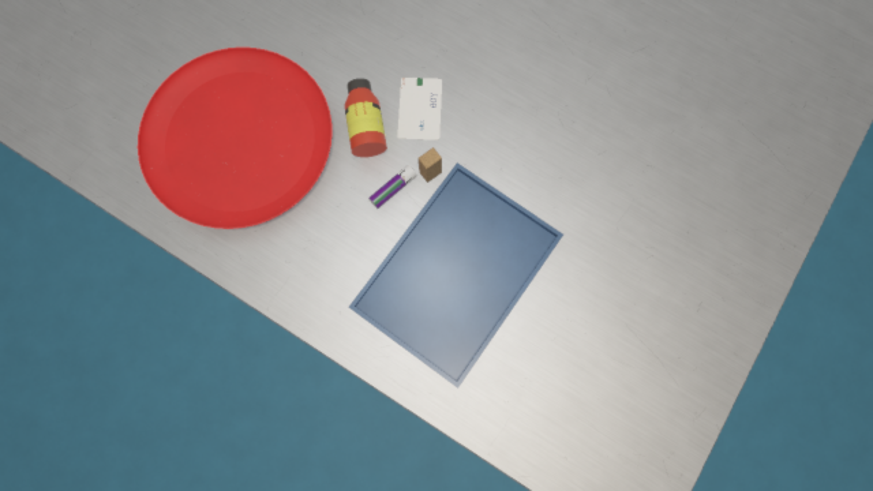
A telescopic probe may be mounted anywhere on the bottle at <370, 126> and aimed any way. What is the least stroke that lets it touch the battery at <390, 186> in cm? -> 3.2 centimeters
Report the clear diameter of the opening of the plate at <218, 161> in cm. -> 23.8 centimeters
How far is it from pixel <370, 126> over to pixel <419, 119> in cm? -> 7.7 centimeters
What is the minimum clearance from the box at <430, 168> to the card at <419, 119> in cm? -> 3.1 centimeters
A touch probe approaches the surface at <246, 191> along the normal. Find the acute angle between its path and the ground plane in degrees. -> 90°
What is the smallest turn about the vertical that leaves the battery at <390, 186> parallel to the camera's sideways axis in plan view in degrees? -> 42°
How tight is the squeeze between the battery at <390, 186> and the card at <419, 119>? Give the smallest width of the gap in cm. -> 4.0 centimeters
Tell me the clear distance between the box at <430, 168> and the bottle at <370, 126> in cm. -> 4.7 centimeters
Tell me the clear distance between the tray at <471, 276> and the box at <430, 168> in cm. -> 1.0 centimeters
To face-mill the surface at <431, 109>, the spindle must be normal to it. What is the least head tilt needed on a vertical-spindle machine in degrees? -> 0°
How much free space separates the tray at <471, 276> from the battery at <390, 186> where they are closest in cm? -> 3.1 centimeters
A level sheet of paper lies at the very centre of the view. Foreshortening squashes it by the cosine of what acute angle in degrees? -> 12°
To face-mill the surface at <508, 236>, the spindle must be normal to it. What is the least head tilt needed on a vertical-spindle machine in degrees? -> 0°
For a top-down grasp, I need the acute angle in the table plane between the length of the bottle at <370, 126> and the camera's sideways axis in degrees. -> 80°
